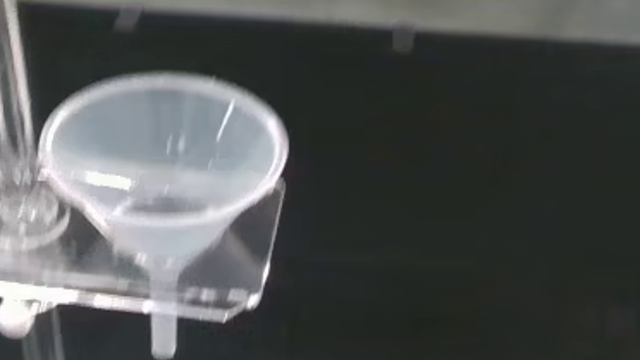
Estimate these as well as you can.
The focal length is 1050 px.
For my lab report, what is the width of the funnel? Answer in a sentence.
It measures about 74 millimetres.

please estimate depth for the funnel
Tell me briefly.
Maybe 408 millimetres.

